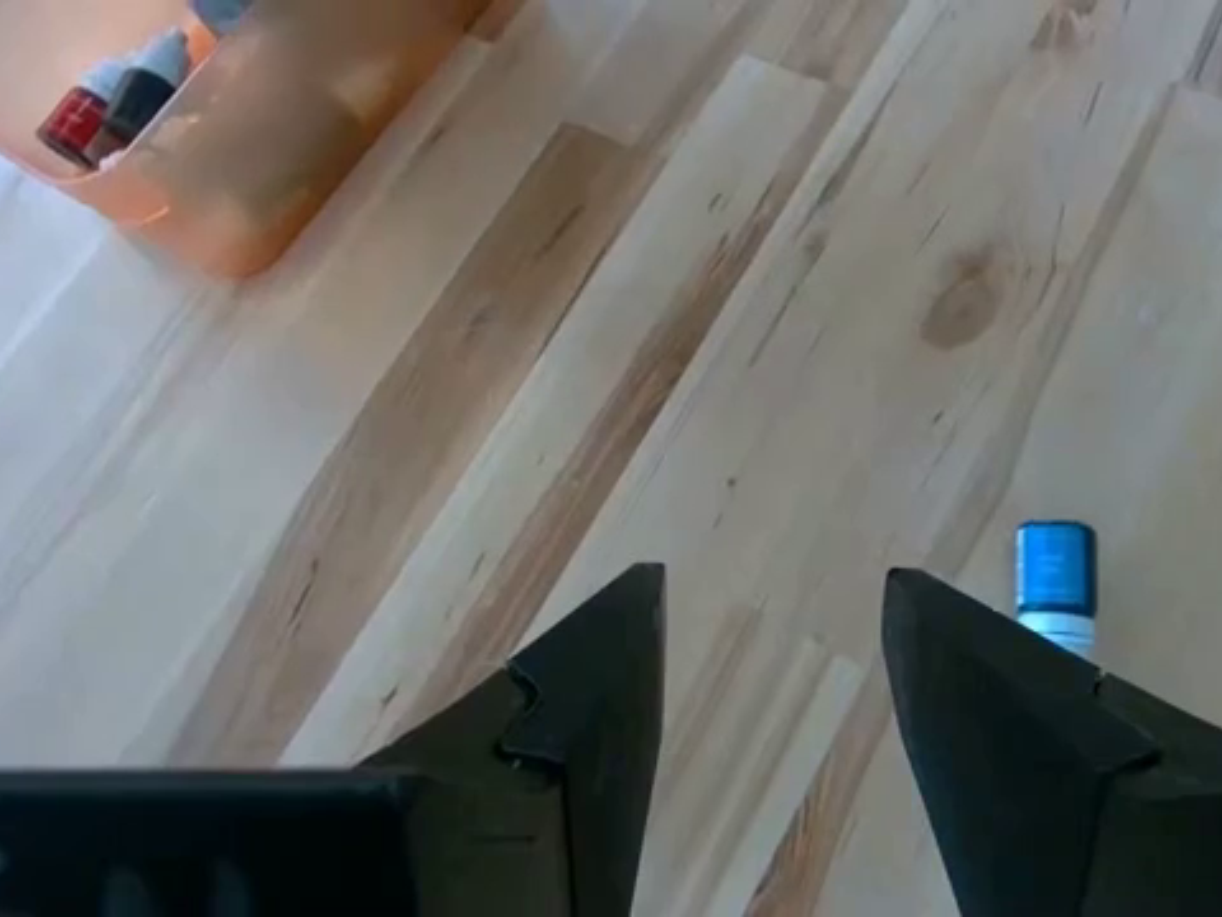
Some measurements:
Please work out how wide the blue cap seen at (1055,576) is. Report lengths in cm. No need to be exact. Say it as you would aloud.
Two centimetres
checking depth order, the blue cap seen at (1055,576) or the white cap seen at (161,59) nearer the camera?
The blue cap
